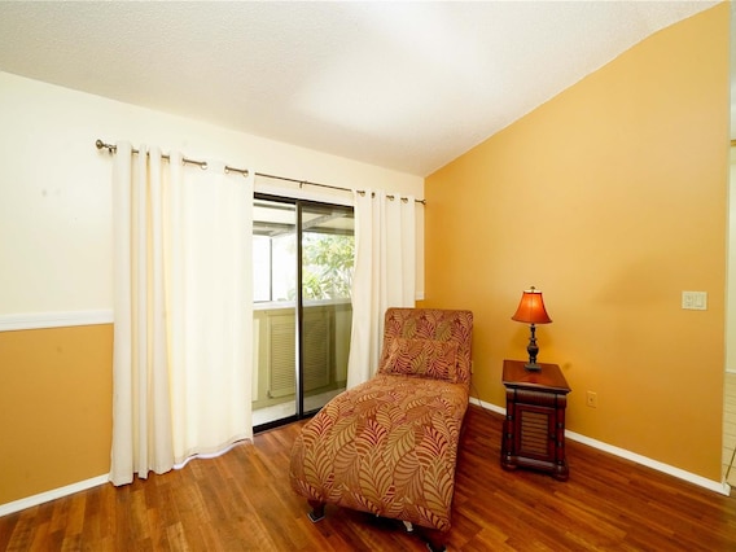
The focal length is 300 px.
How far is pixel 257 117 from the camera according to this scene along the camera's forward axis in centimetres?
222

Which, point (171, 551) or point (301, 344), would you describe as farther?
point (301, 344)

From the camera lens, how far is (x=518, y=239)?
259 centimetres

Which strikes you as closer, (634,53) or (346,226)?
(634,53)

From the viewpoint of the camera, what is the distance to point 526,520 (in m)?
1.53

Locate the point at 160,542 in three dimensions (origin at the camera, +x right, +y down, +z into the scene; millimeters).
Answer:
(-973, 1252, 1462)

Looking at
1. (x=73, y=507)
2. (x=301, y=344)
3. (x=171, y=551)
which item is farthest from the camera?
(x=301, y=344)

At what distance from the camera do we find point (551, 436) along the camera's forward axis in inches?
73.0

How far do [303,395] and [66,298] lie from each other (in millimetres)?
1770

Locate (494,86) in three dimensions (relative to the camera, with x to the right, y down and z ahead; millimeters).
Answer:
(914, -1364, 2145)

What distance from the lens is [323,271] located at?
9.46 feet

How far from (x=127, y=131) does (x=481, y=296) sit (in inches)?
117

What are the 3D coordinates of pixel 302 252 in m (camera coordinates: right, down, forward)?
(-0.57, -0.21, 2.70)

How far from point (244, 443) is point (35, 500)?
1074mm

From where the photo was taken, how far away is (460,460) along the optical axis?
2.02 m

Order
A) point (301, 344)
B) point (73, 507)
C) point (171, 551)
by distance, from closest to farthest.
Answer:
point (171, 551), point (73, 507), point (301, 344)

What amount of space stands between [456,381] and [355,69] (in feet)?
7.33

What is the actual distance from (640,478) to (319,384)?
7.95 ft

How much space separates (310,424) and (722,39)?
10.4 feet

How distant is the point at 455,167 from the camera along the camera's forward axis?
314cm

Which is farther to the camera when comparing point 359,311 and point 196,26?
point 359,311

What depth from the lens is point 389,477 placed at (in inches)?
53.8

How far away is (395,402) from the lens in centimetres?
178
